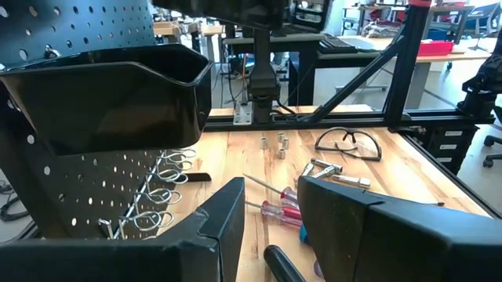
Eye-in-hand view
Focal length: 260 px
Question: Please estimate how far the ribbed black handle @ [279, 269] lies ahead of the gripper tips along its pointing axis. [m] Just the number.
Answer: 0.15

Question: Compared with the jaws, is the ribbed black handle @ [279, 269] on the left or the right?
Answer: right

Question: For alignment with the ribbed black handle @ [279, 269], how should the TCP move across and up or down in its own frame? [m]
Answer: 0.02 right, 0.20 down

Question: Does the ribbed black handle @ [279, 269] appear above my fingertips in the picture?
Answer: no

